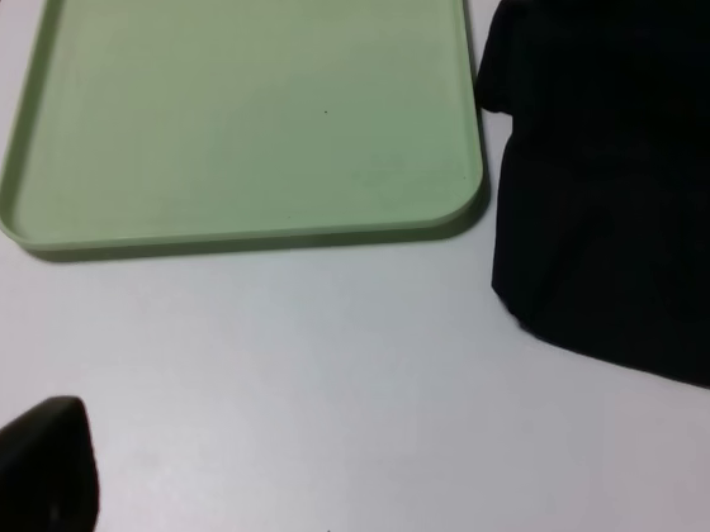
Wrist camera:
The depth gap between the point at (45, 345) and the farther tray at pixel (246, 99) is 6.7 cm.
The point at (166, 490) lies at a distance from the tray at pixel (246, 99) of about 23.2 cm.
The distance from the camera to the point at (166, 490) comes out to 36.0 cm.
The picture puts the point at (32, 336) at a depth of 40.5 cm.
The point at (32, 336) and the point at (477, 48) sit about 30.5 cm from each other.
The distance from the camera to the point at (327, 118) is 45.6 cm.
Seen from the camera, the point at (477, 48) lies at a depth of 47.6 cm.
